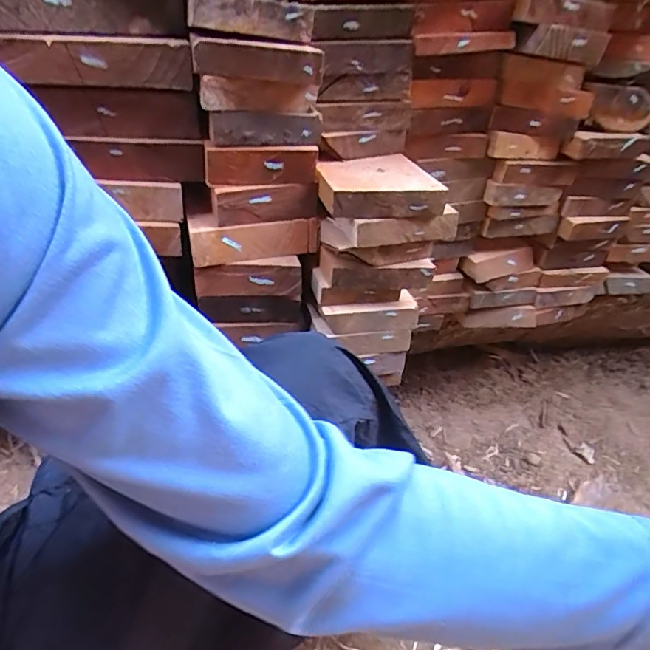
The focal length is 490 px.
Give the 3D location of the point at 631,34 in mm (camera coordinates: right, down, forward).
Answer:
(397, -377, 638)

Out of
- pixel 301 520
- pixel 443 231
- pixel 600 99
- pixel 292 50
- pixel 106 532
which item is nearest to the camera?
pixel 301 520

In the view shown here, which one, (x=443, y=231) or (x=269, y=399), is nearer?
(x=269, y=399)

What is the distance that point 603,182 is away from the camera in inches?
28.43

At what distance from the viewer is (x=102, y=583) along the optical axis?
32.2 centimetres

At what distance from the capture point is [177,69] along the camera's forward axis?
0.48 meters

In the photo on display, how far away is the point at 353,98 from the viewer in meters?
0.57

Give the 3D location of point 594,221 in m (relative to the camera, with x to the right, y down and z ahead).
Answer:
(0.418, -0.161, 0.762)

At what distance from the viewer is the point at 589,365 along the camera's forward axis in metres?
1.09

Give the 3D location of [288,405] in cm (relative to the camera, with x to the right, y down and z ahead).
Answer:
(-1.9, 4.1, 25.4)

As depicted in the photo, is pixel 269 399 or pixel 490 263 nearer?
pixel 269 399

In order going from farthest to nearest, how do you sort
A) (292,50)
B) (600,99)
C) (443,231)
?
(600,99), (443,231), (292,50)

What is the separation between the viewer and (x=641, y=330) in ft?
3.51

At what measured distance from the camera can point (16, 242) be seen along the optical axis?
17.4cm

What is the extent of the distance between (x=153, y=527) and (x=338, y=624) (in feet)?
0.34

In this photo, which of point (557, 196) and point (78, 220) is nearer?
point (78, 220)

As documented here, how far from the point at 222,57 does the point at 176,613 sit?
0.45 metres

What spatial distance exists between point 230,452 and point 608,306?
0.94 metres

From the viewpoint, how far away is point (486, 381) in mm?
1020

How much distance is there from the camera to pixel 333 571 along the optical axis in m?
0.24

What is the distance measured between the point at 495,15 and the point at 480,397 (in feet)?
2.17

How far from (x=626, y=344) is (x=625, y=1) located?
2.516 ft

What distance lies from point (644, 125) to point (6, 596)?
35.62 inches
